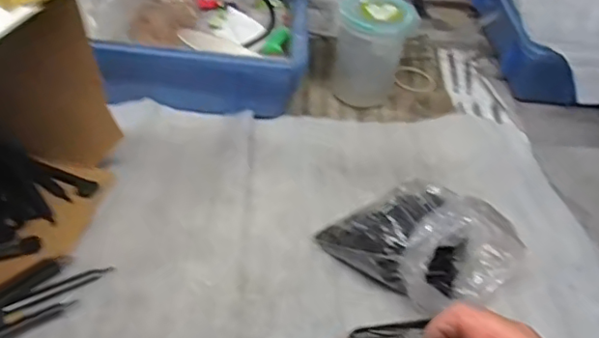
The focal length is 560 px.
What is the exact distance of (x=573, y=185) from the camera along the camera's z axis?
0.55 metres

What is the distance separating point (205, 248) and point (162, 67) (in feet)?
0.64

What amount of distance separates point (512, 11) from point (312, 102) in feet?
0.86

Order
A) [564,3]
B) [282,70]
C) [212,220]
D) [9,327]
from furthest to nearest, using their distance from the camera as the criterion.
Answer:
[564,3] → [282,70] → [212,220] → [9,327]

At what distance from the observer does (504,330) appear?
12.09 inches

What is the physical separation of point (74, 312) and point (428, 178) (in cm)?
32.7

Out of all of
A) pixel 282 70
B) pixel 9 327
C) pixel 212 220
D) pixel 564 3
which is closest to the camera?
pixel 9 327

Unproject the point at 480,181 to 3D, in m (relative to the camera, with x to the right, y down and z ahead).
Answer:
(0.171, 0.011, 0.528)

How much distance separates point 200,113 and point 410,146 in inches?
8.49

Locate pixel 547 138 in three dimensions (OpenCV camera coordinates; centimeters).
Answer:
(26.3, -3.2, 59.6)

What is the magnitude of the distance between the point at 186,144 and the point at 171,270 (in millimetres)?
151

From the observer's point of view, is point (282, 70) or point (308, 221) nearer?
point (308, 221)

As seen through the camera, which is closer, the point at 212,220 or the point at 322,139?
the point at 212,220

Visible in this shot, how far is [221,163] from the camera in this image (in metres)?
0.52

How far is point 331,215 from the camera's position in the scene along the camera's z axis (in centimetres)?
48.9

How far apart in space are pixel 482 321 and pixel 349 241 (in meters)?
0.14

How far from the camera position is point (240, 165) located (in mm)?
517

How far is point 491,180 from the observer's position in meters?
0.53

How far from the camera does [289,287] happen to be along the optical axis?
0.42m

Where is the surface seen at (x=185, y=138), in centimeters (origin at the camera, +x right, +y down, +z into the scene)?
(-11.0, -2.9, 53.9)

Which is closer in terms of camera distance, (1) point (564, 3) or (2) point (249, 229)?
(2) point (249, 229)

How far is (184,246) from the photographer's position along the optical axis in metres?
0.44

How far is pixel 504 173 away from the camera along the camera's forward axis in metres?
0.54
